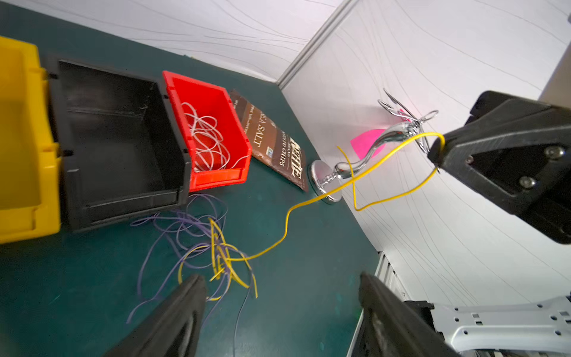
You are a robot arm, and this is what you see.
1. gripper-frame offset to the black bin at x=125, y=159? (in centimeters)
22.5 left; 2.6 down; 20.3 forward
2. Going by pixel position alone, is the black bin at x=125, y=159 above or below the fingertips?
above
